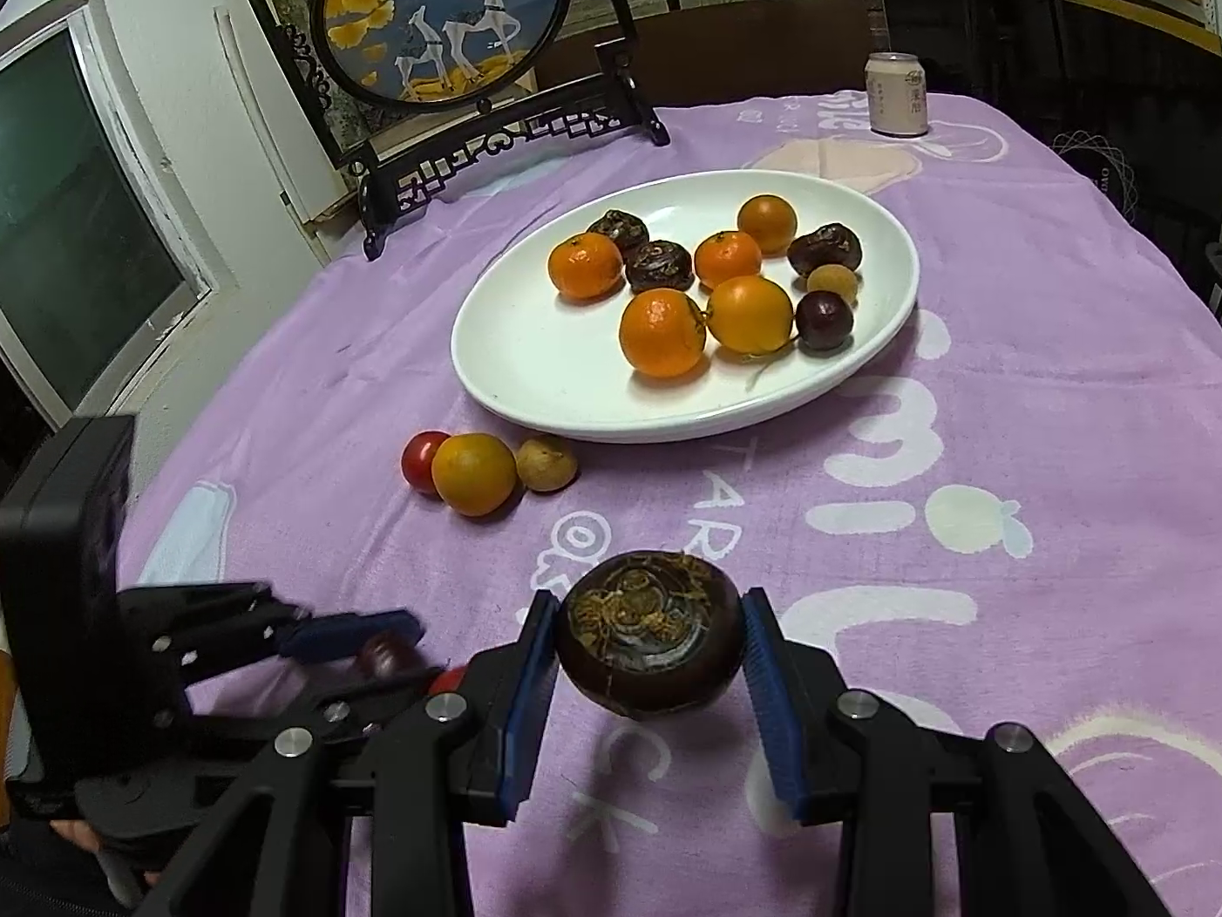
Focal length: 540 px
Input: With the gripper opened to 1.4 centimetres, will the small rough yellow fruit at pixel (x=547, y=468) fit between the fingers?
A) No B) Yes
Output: A)
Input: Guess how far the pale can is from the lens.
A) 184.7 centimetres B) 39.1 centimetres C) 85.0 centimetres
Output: B)
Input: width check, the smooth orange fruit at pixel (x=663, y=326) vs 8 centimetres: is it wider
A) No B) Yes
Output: A)
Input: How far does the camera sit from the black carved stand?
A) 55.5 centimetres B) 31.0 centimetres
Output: A)
